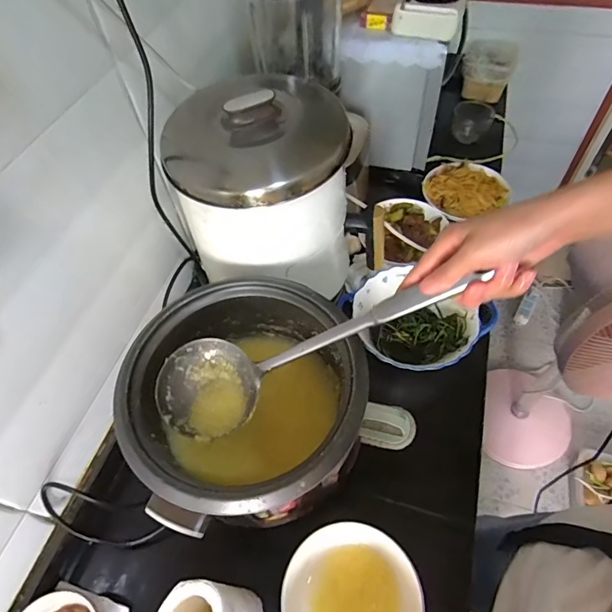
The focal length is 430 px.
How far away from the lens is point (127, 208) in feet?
1.994

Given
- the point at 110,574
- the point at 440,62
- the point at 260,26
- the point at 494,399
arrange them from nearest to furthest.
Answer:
the point at 110,574
the point at 260,26
the point at 440,62
the point at 494,399

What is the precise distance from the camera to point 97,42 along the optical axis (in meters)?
0.479

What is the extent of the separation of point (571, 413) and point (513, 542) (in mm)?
1149

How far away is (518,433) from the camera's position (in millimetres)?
1441

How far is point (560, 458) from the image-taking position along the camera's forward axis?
4.654 feet

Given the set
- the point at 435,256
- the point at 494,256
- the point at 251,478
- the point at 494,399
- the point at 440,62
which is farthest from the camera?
the point at 494,399

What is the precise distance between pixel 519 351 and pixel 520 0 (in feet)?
3.809

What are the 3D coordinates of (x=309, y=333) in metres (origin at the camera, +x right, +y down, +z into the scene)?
(0.004, 0.038, 0.587)

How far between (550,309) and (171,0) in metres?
1.760

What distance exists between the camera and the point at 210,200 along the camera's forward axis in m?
0.488

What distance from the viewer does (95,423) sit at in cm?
61.7

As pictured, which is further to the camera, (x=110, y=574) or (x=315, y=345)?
(x=110, y=574)

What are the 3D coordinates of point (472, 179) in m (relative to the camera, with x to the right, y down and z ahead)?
(0.370, -0.280, 0.953)

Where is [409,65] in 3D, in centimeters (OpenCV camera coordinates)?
(19.8, -45.8, 81.9)

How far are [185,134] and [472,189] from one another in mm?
652

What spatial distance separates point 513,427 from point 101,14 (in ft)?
5.002

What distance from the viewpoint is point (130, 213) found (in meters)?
0.613

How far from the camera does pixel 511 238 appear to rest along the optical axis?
0.320m

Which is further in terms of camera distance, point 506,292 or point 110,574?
point 110,574

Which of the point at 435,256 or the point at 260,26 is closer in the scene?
the point at 435,256

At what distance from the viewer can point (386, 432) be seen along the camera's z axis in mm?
641

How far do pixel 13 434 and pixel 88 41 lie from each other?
0.443m
